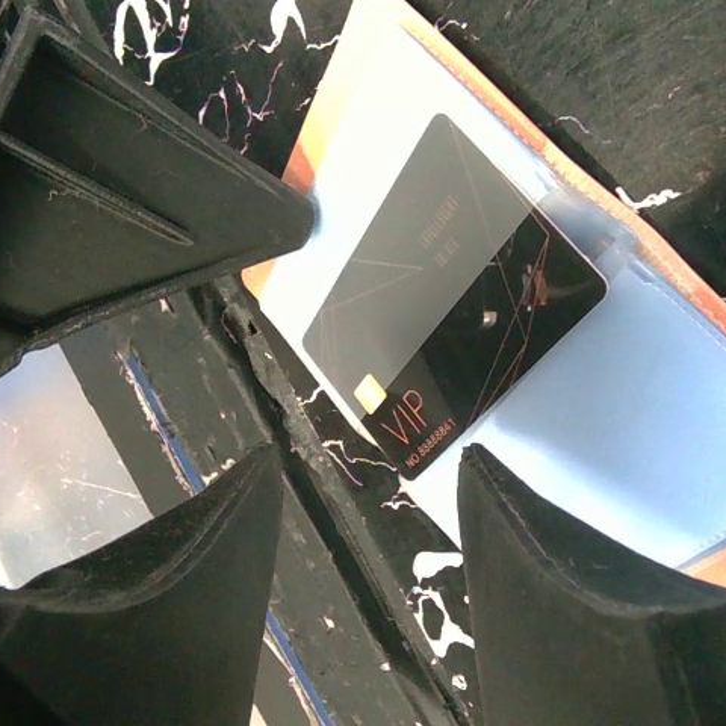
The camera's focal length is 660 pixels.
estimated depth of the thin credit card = 15cm
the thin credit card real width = 5cm
